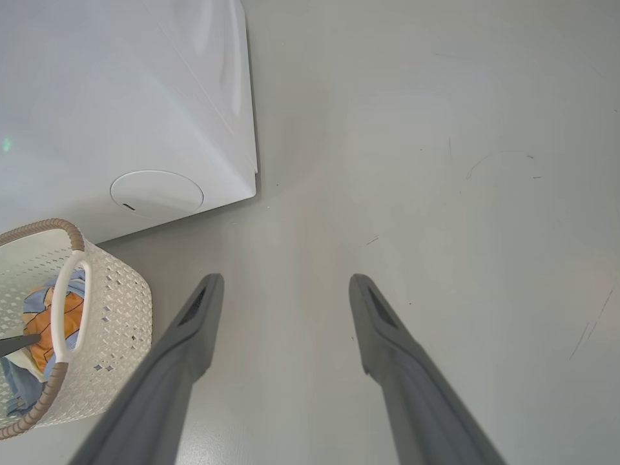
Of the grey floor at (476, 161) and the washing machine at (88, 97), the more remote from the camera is the grey floor.
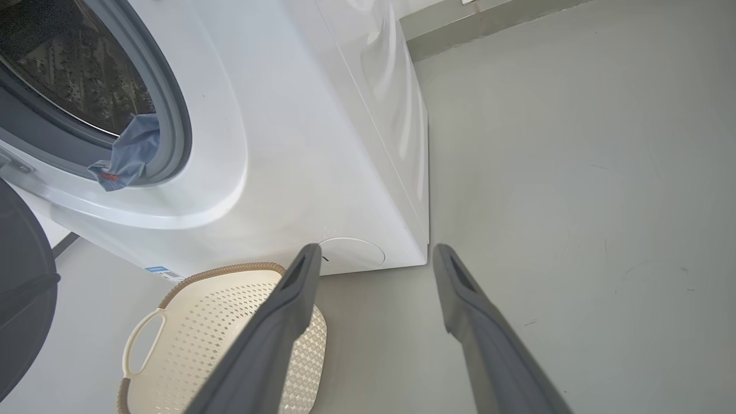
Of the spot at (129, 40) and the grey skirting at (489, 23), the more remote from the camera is the grey skirting at (489, 23).
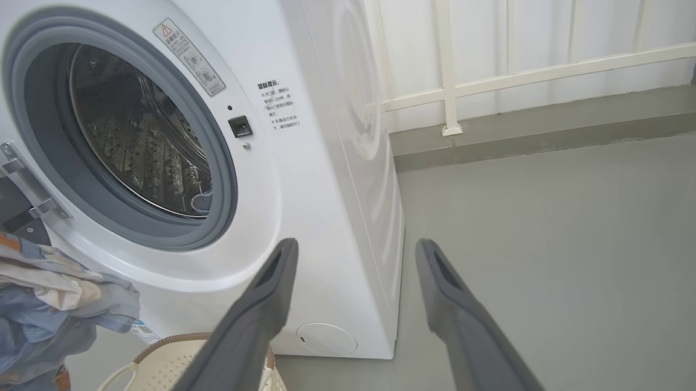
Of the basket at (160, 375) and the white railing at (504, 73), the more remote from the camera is the white railing.
